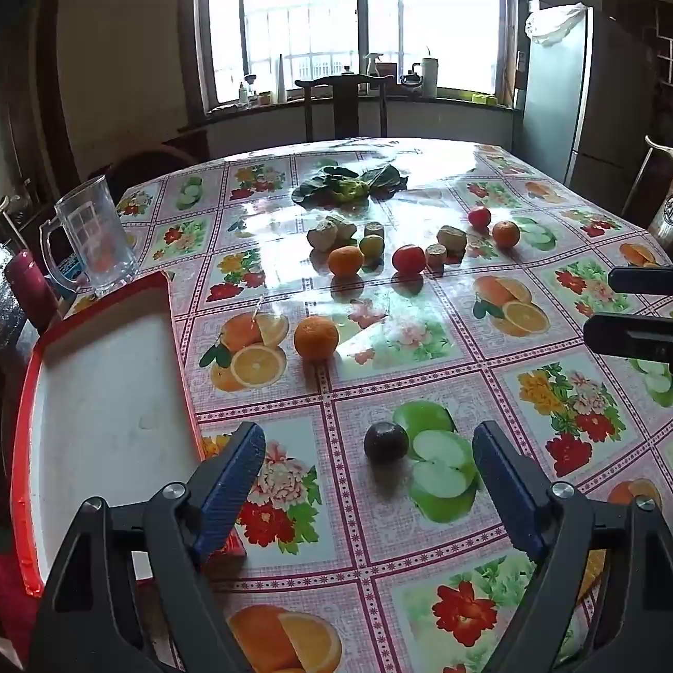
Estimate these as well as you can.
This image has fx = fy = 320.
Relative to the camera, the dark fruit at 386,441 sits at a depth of 18.5 centimeters.
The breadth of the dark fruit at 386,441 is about 2.8 centimeters.
